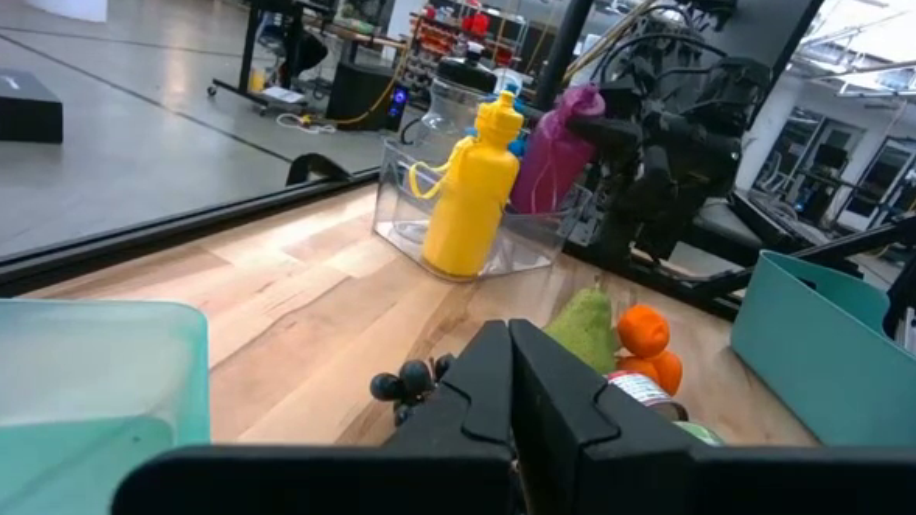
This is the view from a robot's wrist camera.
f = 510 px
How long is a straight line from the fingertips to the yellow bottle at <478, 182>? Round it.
39cm
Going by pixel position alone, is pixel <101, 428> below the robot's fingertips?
yes
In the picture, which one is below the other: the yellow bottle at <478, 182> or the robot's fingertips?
the robot's fingertips
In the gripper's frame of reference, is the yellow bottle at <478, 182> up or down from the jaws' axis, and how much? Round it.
down by 5cm
